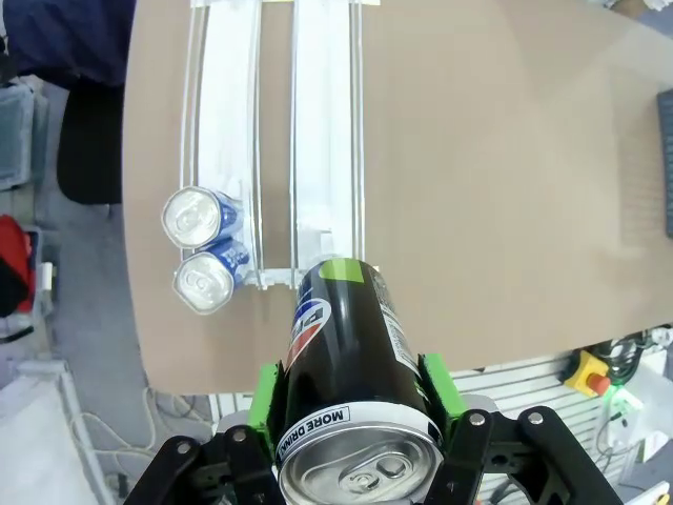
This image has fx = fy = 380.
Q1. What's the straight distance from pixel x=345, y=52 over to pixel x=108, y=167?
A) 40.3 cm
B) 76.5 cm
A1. B

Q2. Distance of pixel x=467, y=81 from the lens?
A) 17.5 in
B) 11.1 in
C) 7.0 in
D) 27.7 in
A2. A

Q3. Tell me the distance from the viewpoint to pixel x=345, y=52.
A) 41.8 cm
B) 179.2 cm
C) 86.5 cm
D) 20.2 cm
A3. A

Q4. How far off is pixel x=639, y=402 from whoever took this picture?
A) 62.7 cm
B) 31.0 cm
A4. A

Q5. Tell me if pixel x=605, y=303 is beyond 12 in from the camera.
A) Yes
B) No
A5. A

